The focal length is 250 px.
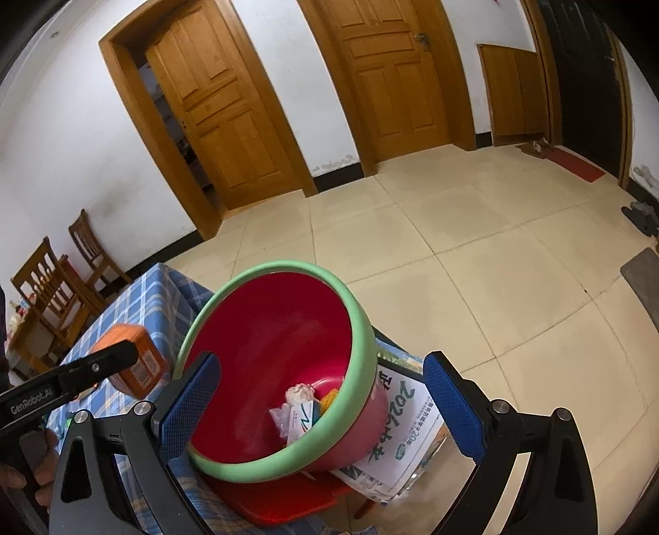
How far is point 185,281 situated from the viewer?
50.2 centimetres

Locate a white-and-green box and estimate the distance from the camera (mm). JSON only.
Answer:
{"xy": [303, 419], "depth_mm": 355}

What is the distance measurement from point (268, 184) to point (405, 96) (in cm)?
130.2

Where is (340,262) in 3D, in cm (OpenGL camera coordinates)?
(7.4, 8.6, -113.3)

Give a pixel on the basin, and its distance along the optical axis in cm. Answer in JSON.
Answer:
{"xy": [362, 329], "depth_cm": 20.7}

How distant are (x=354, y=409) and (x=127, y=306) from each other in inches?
17.33

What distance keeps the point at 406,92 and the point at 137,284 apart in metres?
2.030

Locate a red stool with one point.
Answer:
(289, 501)

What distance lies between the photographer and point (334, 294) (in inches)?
10.77

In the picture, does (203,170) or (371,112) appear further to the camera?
(203,170)

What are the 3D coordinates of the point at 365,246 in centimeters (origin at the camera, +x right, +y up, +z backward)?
(18.8, 16.0, -115.2)

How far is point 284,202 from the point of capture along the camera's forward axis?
6.009 feet

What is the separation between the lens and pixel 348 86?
4.156ft

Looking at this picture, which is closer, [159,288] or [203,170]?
[159,288]

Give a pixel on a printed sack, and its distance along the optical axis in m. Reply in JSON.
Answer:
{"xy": [395, 432], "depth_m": 0.338}

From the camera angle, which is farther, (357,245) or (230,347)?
(357,245)

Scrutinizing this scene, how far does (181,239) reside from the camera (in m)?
1.865

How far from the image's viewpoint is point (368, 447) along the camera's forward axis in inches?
12.22

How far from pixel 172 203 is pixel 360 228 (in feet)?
4.742

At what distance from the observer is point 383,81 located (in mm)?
1391

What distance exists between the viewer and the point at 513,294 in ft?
2.295
